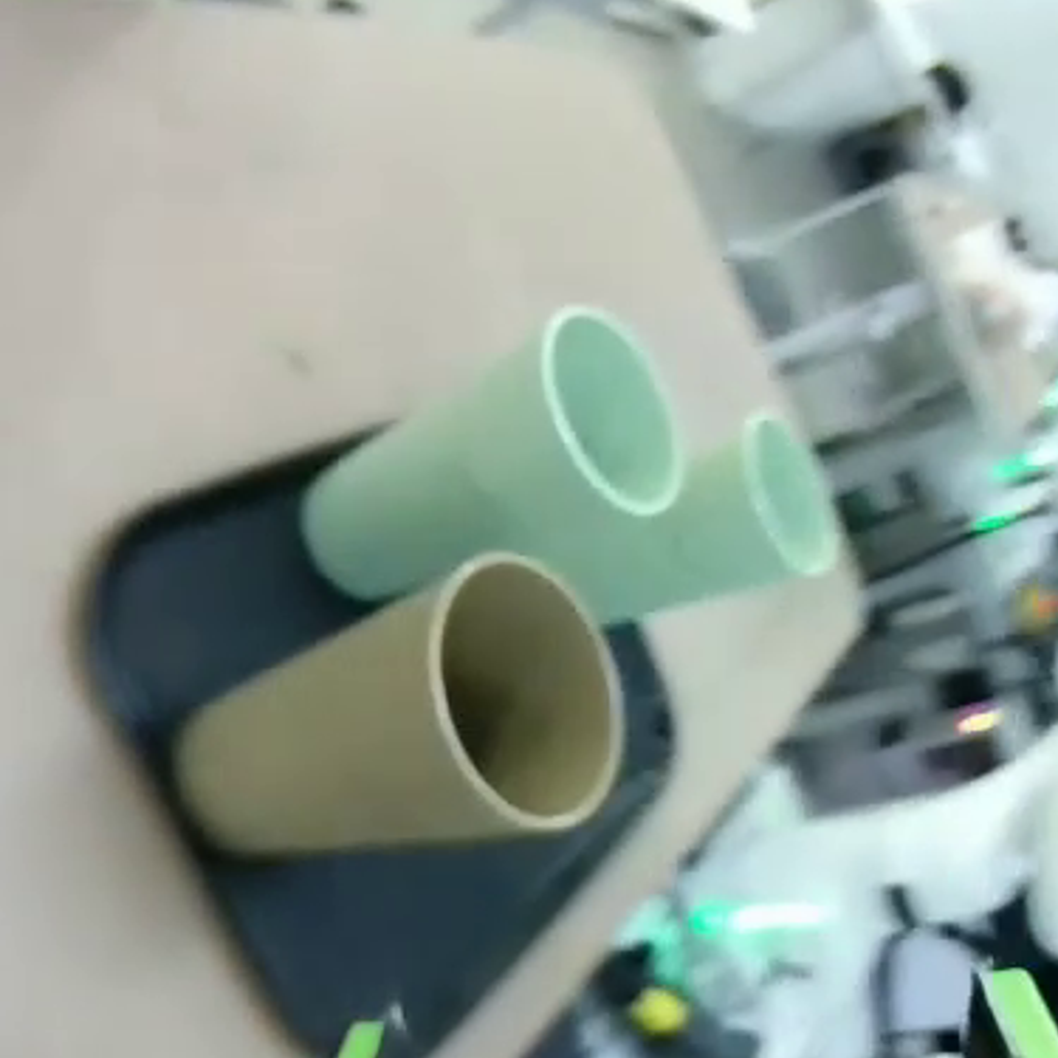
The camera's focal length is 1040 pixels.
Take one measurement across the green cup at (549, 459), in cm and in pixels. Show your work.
Real size ~ 16.7 cm
Edge pixels: (351, 595), (659, 385)
Size in the image = sqrt((659 - 351)**2 + (595 - 385)**2) = 373 px
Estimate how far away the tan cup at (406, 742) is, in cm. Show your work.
Real size ~ 7.2 cm
Edge pixels: (347, 633), (459, 839)
Size in the image = sqrt((459 - 347)**2 + (839 - 633)**2) = 234 px
Depth = focal length * real size / size in the image = 1040 * 7.2 / 234 = 32.0 cm
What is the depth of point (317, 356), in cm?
48.1
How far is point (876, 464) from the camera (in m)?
2.182
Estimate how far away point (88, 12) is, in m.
0.388
